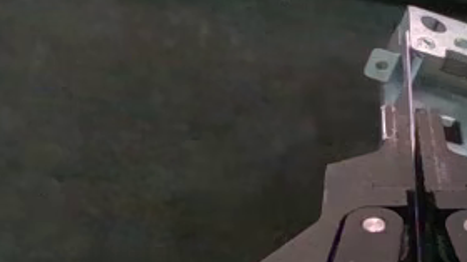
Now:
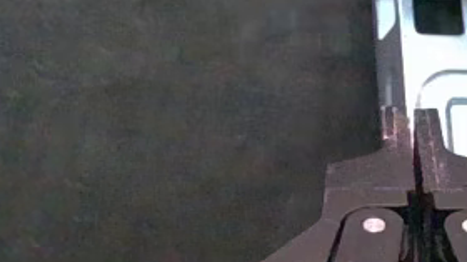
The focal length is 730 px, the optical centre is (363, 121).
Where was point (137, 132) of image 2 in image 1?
[194, 235]
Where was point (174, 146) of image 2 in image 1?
[223, 243]
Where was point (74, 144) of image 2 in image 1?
[145, 248]
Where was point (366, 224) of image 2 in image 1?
on the gripper
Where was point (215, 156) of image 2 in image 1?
[257, 249]
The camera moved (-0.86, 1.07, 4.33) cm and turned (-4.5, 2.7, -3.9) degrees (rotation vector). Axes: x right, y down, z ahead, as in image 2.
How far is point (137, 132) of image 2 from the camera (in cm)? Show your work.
Same point in image 1: (194, 235)
Lens distortion: small
Corrected for the turn = (194, 235) rotated by (4.5, -2.7, 3.9) degrees = (153, 165)
Shift in y = 165 - 132 = 33 px
Pixels from centre = 165 - 121 = 44 px
Depth = (focal length * move down - pixels from centre * move ahead) / shift = (730 * 1.07 - 44 * 4.33) / 33 = (781.1 - 190.52) / 33 = 590.58 / 33 = 17.9 cm
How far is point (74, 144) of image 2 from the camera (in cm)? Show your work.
Same point in image 1: (145, 248)
Lens distortion: small
Corrected for the turn = (145, 248) rotated by (4.5, -2.7, 3.9) degrees = (103, 175)
Shift in y = 175 - 144 = 31 px
Pixels from centre = 175 - 121 = 54 px
Depth = (focal length * move down - pixels from centre * move ahead) / shift = (730 * 1.07 - 54 * 4.33) / 31 = (781.1 - 233.82) / 31 = 547.28 / 31 = 17.7 cm
